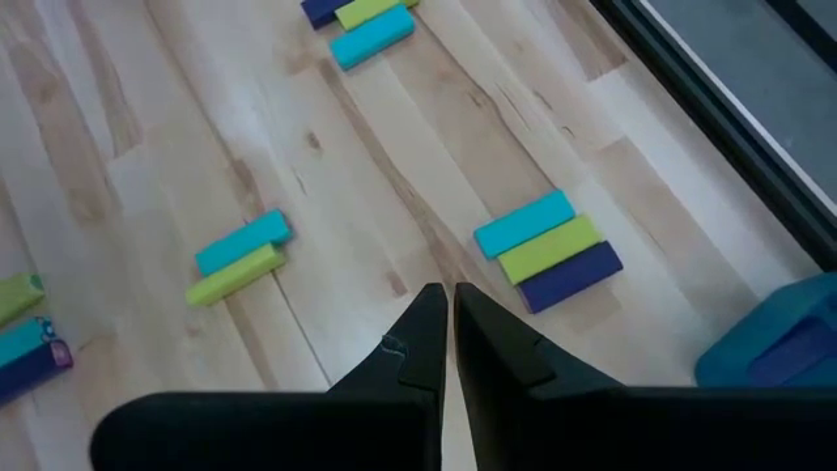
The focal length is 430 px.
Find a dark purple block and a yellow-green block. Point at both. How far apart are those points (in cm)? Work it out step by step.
Dark purple block: pixel (582, 270), depth ≈ 31.4 cm
Yellow-green block: pixel (539, 254), depth ≈ 31.9 cm
Gap across the image ≈ 3.3 cm
Depth gap = 31.9 - 31.4 = 0.5 cm
Total distance = √(gap across the image² + depth gap²) = √(3.3² + 0.5²) = 3.3 cm
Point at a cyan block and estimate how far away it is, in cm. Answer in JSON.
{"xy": [390, 26], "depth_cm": 37.4}
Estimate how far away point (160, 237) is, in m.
0.36
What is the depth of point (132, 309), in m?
0.34
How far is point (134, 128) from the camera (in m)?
0.39
